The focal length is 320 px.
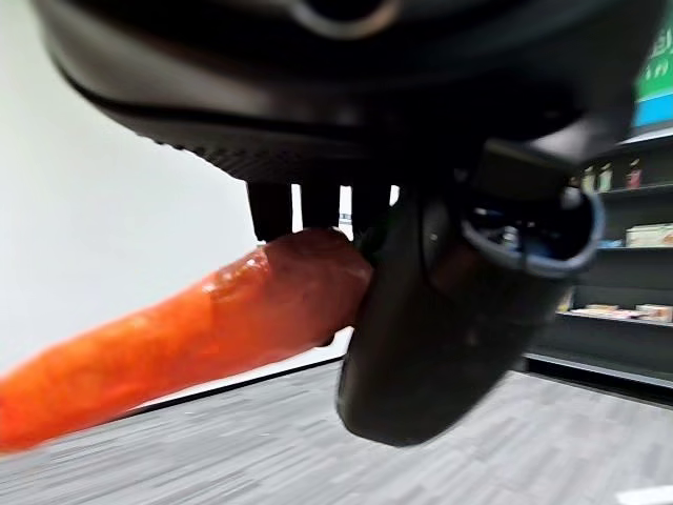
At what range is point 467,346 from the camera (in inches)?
2.62

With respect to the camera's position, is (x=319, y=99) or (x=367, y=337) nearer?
(x=319, y=99)

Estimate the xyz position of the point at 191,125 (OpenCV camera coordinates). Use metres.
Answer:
(-0.030, -0.025, 0.058)

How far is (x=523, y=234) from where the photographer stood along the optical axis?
0.192 feet

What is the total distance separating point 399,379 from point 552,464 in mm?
1519

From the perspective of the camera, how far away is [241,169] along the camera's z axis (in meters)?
0.08

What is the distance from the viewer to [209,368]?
87 mm

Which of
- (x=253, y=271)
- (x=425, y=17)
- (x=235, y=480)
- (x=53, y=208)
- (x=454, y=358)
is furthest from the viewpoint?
(x=53, y=208)

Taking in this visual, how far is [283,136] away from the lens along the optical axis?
0.06 meters

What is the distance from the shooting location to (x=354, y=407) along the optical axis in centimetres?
9.2

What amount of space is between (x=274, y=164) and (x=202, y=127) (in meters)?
0.02

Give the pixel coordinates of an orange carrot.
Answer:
[190,331]

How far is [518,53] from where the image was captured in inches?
1.88

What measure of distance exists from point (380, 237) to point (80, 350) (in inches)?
3.16

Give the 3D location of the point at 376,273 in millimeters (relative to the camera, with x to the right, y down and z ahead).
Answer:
(6, 2, 81)

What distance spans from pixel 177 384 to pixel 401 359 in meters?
0.06

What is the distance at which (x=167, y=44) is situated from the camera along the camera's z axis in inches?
1.86

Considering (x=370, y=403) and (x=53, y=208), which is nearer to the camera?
(x=370, y=403)
